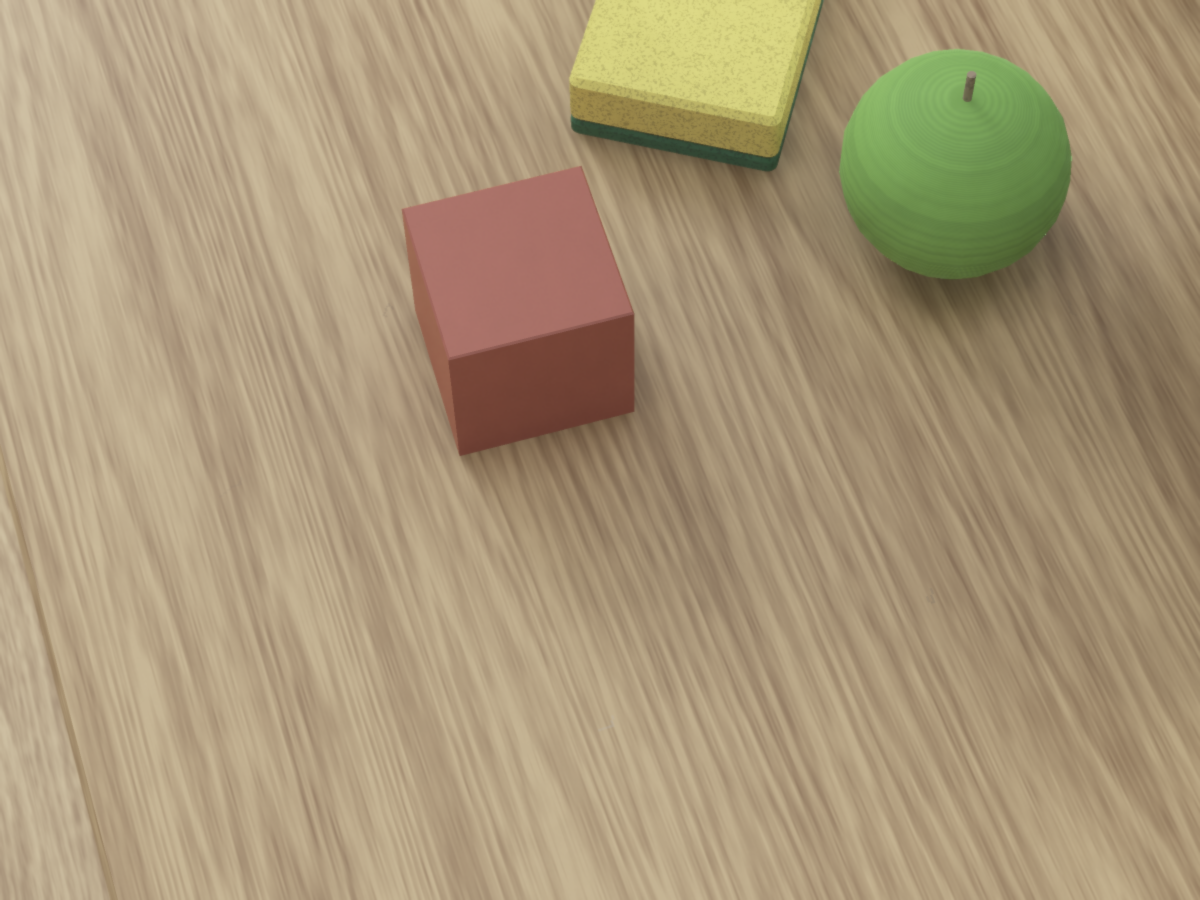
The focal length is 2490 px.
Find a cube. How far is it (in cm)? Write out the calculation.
Pixel: (521, 309)
Opposite edges: (493, 187), (555, 431)
Size in the image = √((555 - 493)² + (431 - 187)²) = 252 px
True size ≈ 6.9 cm
Distance = focal length · true size / size in the image = 2490 · 6.9 / 252 = 68.2 cm
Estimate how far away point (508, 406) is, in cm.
66.8
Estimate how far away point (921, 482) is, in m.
0.677
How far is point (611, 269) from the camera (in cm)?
65.3
